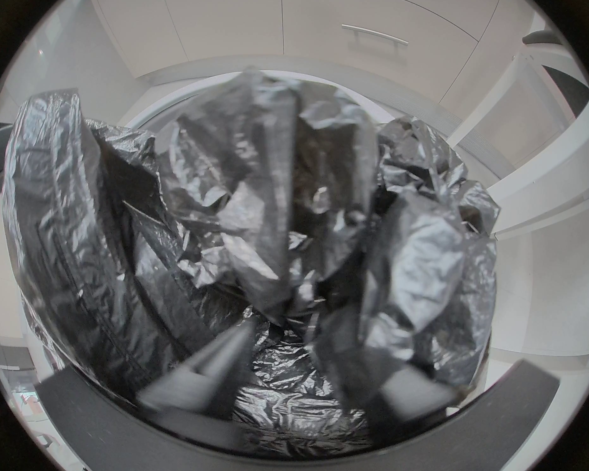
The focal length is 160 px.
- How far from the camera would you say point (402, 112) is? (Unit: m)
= 0.401
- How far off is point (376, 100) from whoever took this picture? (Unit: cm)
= 40.3
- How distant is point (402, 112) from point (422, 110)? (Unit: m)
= 0.068
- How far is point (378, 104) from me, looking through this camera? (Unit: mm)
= 403
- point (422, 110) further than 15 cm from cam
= yes
